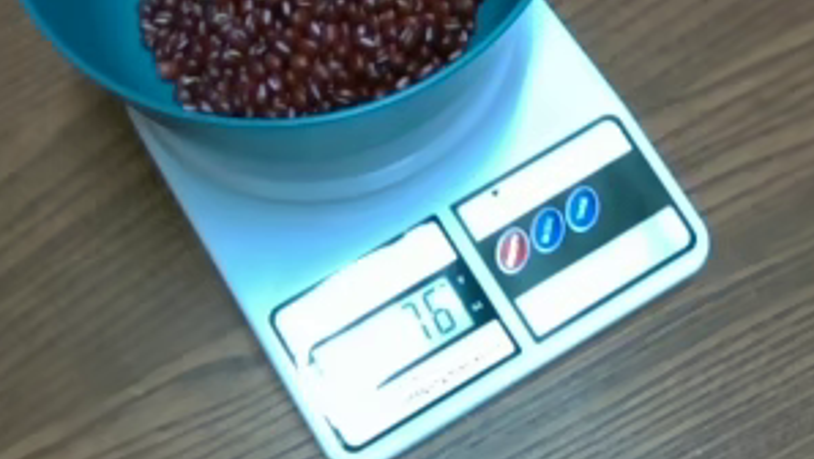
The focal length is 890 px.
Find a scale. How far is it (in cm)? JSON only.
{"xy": [432, 269], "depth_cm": 30.5}
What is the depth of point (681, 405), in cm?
30.8
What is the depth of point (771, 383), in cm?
30.8
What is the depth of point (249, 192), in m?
0.307
